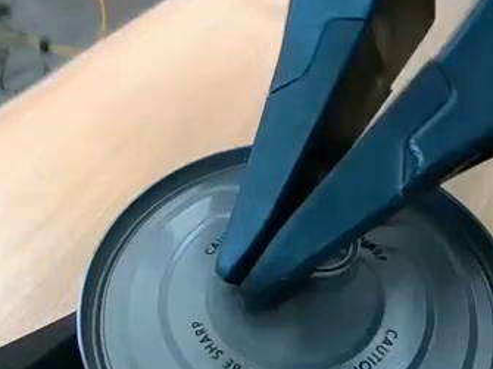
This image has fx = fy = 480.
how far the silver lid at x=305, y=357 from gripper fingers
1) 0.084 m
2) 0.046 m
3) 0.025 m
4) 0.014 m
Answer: 3
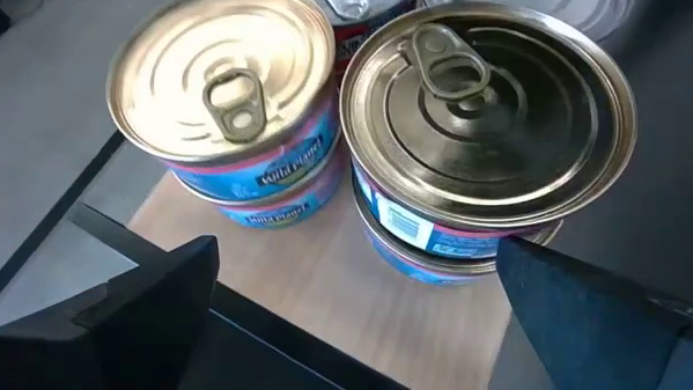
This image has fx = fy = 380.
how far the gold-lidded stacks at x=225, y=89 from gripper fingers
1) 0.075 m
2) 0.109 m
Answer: 1
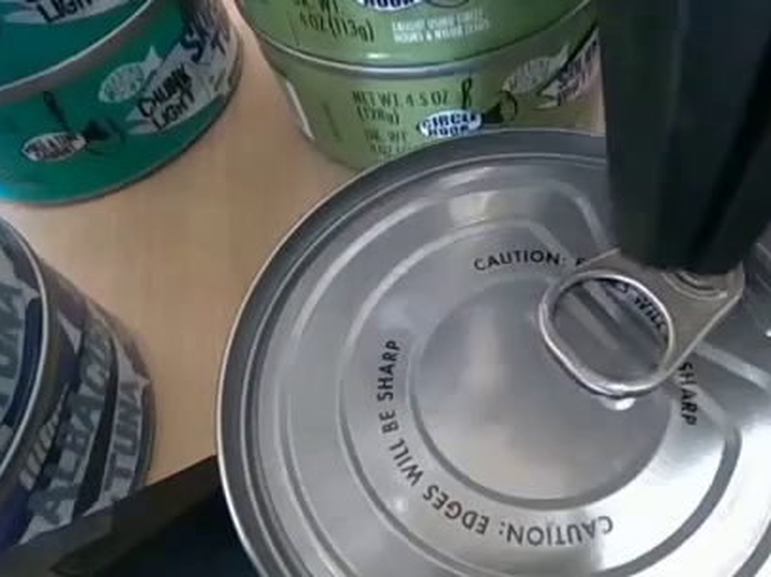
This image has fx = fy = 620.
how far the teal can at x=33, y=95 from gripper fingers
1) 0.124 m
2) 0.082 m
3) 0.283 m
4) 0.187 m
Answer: 1
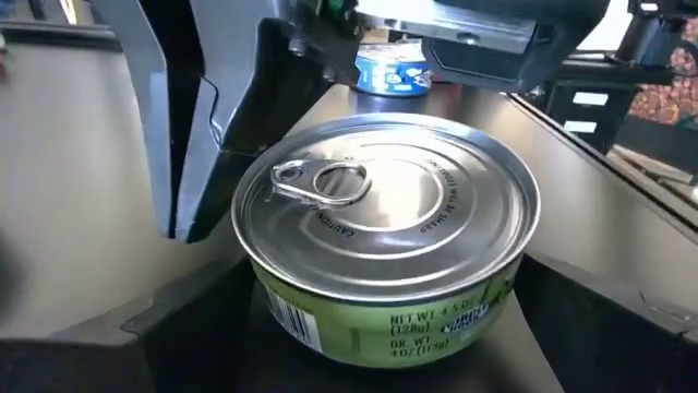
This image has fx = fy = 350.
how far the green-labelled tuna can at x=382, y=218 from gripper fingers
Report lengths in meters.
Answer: 0.021 m.
